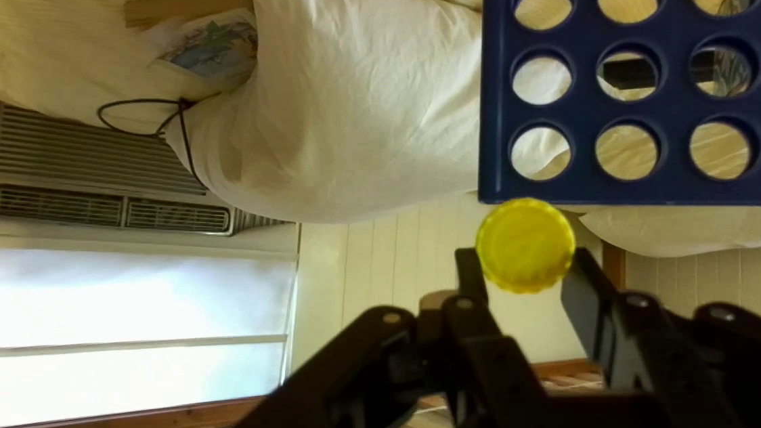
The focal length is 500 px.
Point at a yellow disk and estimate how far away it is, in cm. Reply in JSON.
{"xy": [525, 246], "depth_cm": 16.0}
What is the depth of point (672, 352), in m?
0.098
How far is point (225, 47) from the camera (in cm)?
54.6
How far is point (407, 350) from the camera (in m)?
0.116
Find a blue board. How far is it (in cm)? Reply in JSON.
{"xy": [673, 78], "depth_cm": 19.5}
